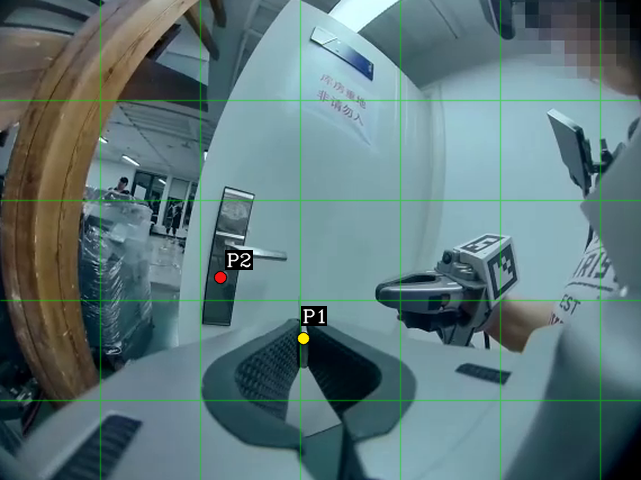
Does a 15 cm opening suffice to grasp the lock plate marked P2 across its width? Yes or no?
Yes.
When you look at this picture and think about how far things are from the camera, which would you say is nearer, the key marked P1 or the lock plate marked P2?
The key.
